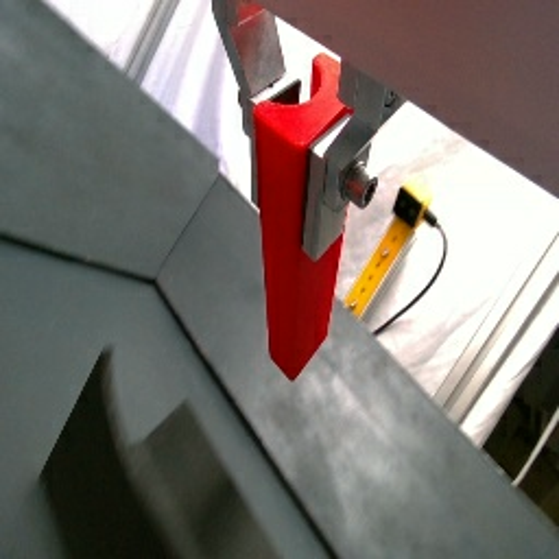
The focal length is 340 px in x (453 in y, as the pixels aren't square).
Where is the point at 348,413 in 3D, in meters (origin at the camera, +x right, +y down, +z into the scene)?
(0.092, 0.121, 0.416)

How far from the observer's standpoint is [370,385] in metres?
0.440

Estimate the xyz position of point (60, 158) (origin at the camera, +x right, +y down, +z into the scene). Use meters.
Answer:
(-0.237, -0.103, 0.376)

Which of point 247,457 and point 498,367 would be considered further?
point 498,367

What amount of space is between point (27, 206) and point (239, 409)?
27.8 cm

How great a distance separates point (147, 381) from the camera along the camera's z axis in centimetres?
33.8

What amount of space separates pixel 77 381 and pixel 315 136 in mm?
254

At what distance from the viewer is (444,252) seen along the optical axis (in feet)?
1.660

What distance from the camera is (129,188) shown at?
0.459 m

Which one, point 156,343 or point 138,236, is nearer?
point 156,343

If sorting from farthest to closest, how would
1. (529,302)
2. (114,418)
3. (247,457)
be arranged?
(529,302)
(247,457)
(114,418)

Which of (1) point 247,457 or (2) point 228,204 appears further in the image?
(2) point 228,204

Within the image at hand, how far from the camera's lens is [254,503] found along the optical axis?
0.320 m

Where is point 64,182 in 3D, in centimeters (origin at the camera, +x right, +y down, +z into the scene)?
(-23.4, -8.4, 38.0)

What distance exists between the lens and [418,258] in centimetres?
57.2

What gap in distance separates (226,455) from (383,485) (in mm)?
177

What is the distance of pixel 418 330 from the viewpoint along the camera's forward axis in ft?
1.806

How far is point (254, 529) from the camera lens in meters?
0.242

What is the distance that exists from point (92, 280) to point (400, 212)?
0.436m

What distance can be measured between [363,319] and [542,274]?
0.831 feet

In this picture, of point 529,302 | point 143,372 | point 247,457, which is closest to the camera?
point 143,372

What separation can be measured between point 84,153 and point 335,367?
36.7 cm

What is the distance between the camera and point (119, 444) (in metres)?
0.178
